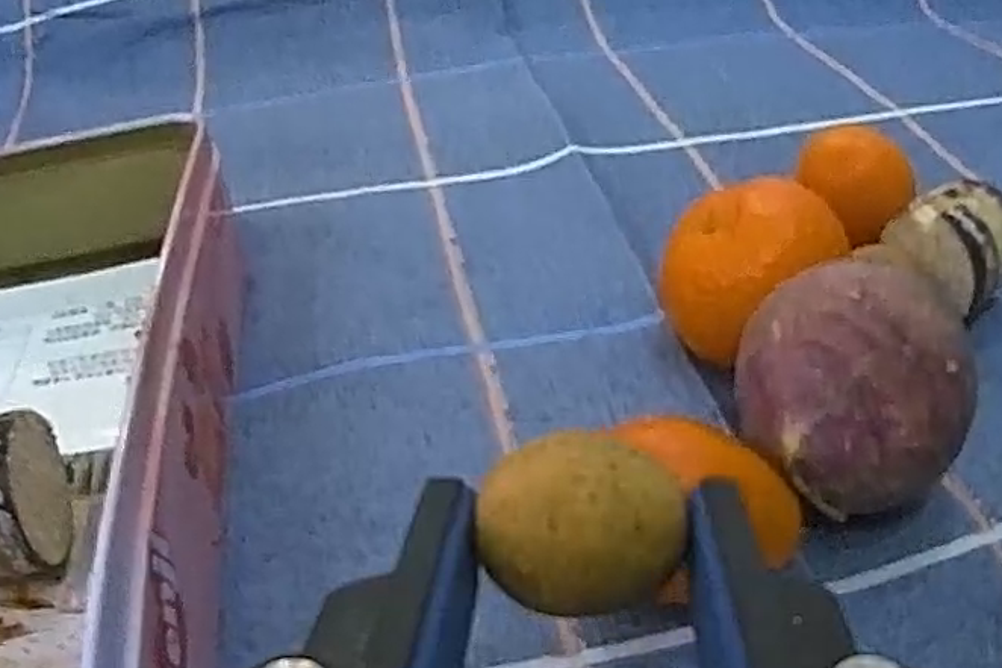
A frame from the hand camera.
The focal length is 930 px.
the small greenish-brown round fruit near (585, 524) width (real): 2.6 cm
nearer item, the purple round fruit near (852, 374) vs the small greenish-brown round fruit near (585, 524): the small greenish-brown round fruit
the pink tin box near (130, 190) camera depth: 24.9 cm
